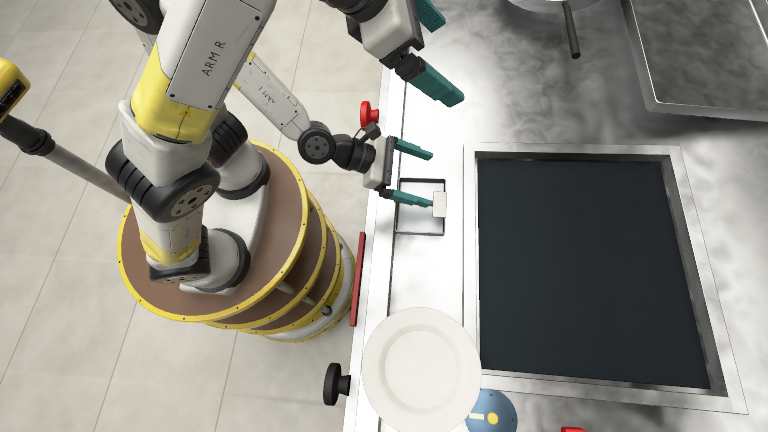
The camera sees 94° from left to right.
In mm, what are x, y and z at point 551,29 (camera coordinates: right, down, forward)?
(542, -604, 1171)

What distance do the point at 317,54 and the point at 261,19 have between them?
2403 millimetres

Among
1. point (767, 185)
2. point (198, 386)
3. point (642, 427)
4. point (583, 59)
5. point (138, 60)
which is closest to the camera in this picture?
point (642, 427)

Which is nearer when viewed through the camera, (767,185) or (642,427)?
(642,427)

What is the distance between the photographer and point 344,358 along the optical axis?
5.683 ft

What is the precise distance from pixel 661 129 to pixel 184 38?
116.5 centimetres

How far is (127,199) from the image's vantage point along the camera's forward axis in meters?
0.923

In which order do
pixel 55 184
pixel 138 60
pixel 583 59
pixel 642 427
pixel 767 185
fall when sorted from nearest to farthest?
1. pixel 642 427
2. pixel 767 185
3. pixel 583 59
4. pixel 55 184
5. pixel 138 60

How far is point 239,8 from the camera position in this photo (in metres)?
0.301

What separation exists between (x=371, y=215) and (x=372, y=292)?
226 millimetres

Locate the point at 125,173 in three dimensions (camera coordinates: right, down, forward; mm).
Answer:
(-315, -52, 441)

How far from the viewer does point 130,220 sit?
3.581 feet

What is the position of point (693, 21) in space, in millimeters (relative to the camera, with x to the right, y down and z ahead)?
(931, -585, 1089)

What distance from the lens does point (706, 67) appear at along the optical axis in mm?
1022

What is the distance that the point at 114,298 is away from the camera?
6.442ft

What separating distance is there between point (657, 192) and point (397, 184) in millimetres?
664

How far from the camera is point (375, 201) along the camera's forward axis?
1011 millimetres

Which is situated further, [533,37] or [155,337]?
[155,337]

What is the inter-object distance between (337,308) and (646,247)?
3.886ft

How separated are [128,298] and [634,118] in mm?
2397

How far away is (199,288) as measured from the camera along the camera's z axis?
935mm

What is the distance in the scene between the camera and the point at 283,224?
1.038 metres

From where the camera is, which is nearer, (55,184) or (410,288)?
(410,288)
